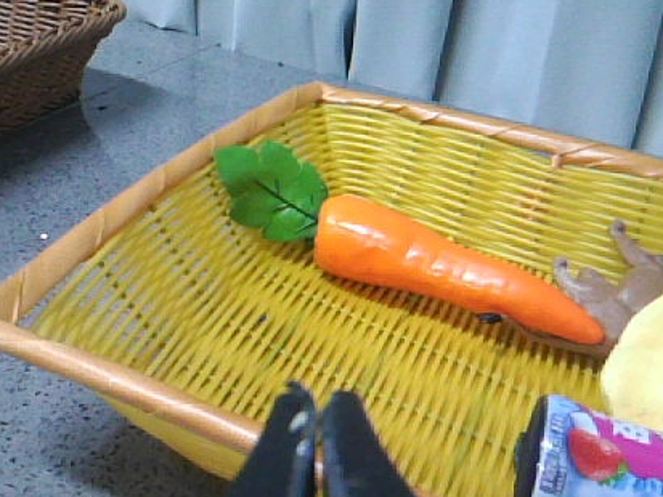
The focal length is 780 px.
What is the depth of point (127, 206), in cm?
32.3
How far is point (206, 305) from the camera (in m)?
0.35
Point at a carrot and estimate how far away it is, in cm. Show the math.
Position in the image: (371, 242)
Edge pixels: (217, 163), (547, 333)
Apparent span = √((547 - 217)² + (333 - 163)²) = 371 px
Physical span ≈ 17.0 cm
Distance from the camera = focal length · physical span / apparent span = 780 · 17.0 / 371 = 35.7 cm
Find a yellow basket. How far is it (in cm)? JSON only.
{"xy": [161, 305], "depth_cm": 32.7}
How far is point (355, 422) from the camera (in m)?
0.10
